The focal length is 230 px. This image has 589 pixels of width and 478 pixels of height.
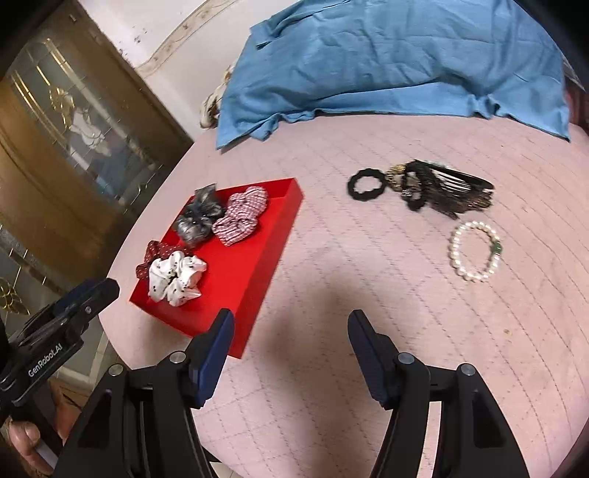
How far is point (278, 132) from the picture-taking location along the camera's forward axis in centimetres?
49.8

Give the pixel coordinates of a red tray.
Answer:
(254, 250)

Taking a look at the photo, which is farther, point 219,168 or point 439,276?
point 219,168

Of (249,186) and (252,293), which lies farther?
(249,186)

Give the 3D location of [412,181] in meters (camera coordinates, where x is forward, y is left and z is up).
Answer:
(0.234, -0.147, 0.088)

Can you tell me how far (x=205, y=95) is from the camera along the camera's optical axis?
889 millimetres

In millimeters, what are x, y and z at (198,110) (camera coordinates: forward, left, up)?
(998, 514, 800)

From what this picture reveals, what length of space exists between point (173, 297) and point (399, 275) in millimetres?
273

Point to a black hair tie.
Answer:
(366, 184)

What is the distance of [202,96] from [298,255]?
44.78 inches

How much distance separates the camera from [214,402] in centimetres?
19.5

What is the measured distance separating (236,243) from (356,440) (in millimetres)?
278

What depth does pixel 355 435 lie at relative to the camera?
0.131 meters

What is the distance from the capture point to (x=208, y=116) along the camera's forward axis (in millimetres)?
676

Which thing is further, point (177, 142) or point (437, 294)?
point (177, 142)

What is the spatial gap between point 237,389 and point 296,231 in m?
0.200

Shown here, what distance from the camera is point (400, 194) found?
249 millimetres

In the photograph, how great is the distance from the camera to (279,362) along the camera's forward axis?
0.197 metres

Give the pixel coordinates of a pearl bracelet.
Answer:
(475,252)

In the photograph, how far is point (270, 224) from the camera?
0.309 m
